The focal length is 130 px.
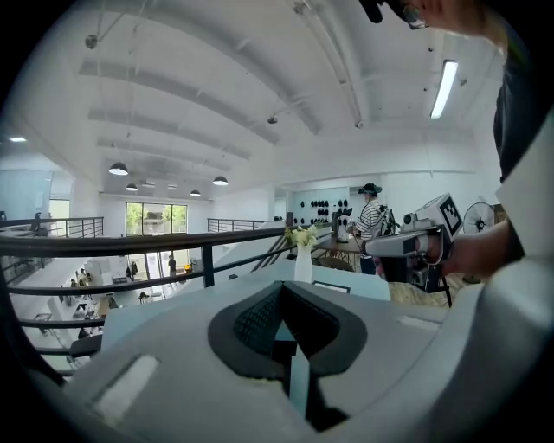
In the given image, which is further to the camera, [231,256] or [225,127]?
[225,127]

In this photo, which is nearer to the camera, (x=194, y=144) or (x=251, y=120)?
(x=251, y=120)

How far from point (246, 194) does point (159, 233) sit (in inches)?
190.70

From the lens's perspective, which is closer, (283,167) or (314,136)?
(314,136)

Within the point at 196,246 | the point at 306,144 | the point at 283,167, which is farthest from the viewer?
the point at 283,167

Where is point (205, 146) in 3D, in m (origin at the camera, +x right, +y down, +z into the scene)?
(-2.626, -2.569, 4.007)

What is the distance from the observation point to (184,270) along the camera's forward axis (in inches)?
250.69

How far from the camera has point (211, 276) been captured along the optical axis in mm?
717

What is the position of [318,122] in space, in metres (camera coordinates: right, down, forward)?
(1.084, -2.582, 2.988)

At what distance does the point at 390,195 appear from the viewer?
2.415m

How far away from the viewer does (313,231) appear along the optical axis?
62.0 centimetres

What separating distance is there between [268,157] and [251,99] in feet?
7.248

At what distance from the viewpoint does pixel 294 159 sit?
3.877 meters

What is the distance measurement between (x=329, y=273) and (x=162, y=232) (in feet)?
24.891

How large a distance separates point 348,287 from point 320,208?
491.7 cm

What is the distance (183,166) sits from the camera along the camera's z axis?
4.904 m

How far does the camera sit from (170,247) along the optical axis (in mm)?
544

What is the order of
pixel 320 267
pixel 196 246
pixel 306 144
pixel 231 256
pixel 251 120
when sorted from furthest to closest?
1. pixel 306 144
2. pixel 251 120
3. pixel 231 256
4. pixel 320 267
5. pixel 196 246

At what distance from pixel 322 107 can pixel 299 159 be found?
1.613 metres

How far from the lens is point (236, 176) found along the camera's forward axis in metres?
5.651

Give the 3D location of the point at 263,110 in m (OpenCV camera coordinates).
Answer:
(-0.384, -2.740, 2.761)

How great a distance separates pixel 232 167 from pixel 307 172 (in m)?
3.978

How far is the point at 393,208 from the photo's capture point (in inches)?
93.84
